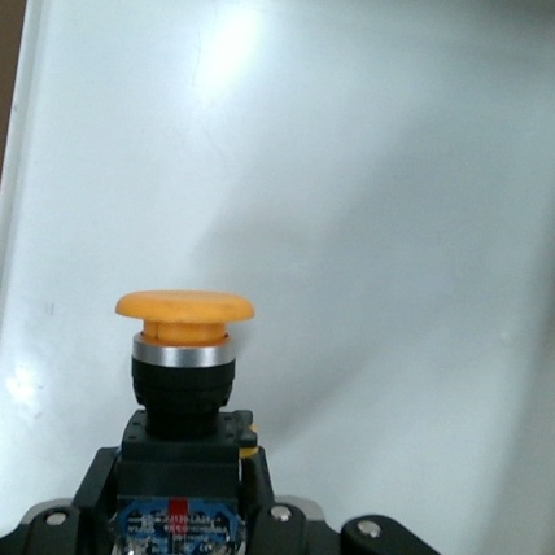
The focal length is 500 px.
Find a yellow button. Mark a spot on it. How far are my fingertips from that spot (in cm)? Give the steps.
Where the fingertips would meet: at (180, 472), depth ≈ 16.4 cm
Yellow button: at (179, 317), depth ≈ 13.7 cm
Forward = object depth − fingertip depth = 13.7 − 16.4 = -2.7 cm
Right of the fingertips ≈ 0.2 cm
Down from the fingertips ≈ -5.2 cm
Straight-line distance = √(forward² + right² + down²) = √((-2.7)² + 0.2² + (-5.2)²) = 5.9 cm
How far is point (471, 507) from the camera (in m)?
0.210
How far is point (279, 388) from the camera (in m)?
0.205
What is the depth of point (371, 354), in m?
0.202
